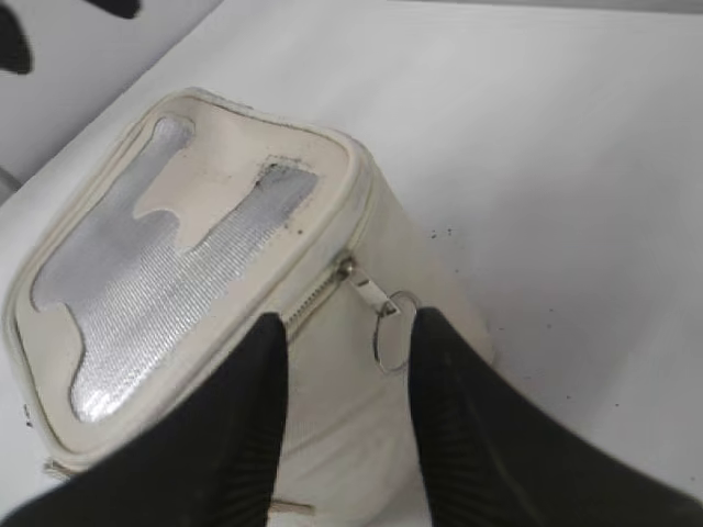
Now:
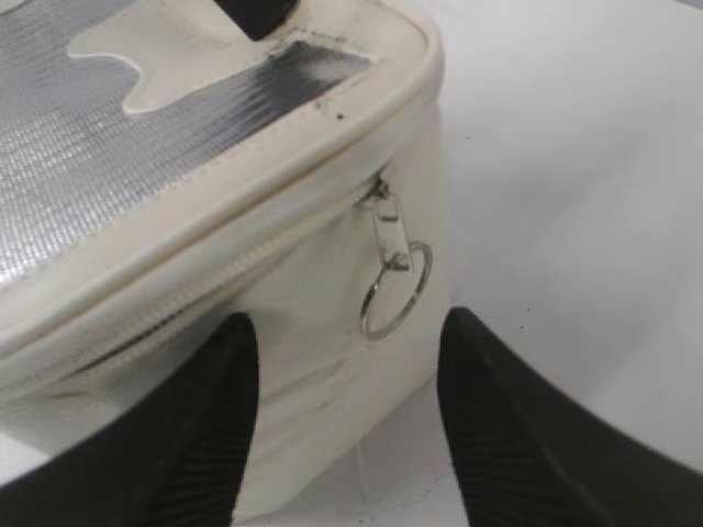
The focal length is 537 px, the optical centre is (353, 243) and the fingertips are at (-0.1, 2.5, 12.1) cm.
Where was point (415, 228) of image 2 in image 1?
[405, 281]
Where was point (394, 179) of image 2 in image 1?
[362, 252]
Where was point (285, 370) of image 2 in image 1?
[337, 405]
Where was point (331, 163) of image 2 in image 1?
[299, 264]
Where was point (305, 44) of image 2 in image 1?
[277, 166]
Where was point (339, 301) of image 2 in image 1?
[357, 353]
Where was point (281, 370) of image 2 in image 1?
[334, 406]
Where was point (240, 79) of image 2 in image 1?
[240, 209]
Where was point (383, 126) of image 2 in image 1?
[327, 230]
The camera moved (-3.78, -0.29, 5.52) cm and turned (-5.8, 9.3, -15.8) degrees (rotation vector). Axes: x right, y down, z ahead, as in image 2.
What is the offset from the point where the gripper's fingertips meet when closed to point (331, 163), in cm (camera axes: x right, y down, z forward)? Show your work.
Match in image 1: (299, 264)
Lens distortion: small
With the camera's turn undone = (299, 264) rotated by (5.8, -9.3, 15.8) degrees = (213, 182)
Disparity in x = 213 - 331 = -118 px
Pixels from centre = 213 - 353 = -140 px
Depth = (focal length * move right - pixels from centre * move ahead) / disparity = (537 * (-3.78) - (-140) * 5.52) / (-118) = (-2029.86 - (-772.8)) / (-118) = -1257.06 / (-118) = 10.7 cm
Right of the camera = (x - centre x) * depth / focal length = (331 - 353) * 10.7 / 537 = -0.4 cm
Down from the camera = (y - centre y) * depth / focal length = (163 - 243) * 10.7 / 537 = -1.6 cm
Offset = (right, down, depth) - fingertips = (-0.4, -1.6, 10.7) - (-0.1, 2.5, 12.1) = (-0.3, -4.1, -1.4) cm
Between the fingers? no
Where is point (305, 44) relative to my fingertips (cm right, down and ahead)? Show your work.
Match in image 1: (277, 166)
Lens distortion: small
With the camera's turn undone = (277, 166) rotated by (5.8, -9.3, 15.8) degrees = (217, 75)
Disparity in x = 217 - 305 = -88 px
Pixels from centre = 217 - 353 = -136 px
Depth = (focal length * move right - pixels from centre * move ahead) / disparity = (537 * (-3.78) - (-136) * 5.52) / (-88) = (-2029.86 - (-750.72)) / (-88) = -1279.14 / (-88) = 14.5 cm
Right of the camera = (x - centre x) * depth / focal length = (305 - 353) * 14.5 / 537 = -1.3 cm
Down from the camera = (y - centre y) * depth / focal length = (44 - 243) * 14.5 / 537 = -5.4 cm
Offset = (right, down, depth) - fingertips = (-1.3, -5.4, 14.5) - (-0.1, 2.5, 12.1) = (-1.2, -7.9, 2.4) cm
Between the fingers? no
